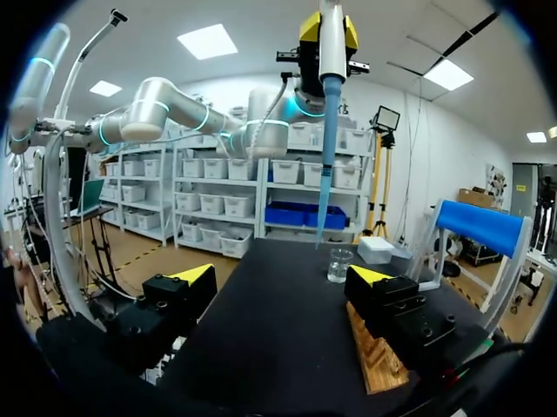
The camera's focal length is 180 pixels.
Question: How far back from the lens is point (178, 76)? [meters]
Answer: 2.155 m.

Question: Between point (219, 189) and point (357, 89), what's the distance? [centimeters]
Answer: Just about 248.4 cm.

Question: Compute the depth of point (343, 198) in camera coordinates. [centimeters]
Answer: 238.1 cm from the camera.

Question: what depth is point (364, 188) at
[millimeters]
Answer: I'd estimate 2177 mm.

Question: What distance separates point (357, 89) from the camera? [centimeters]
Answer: 215.3 cm.

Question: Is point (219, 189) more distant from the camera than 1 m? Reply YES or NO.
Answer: YES

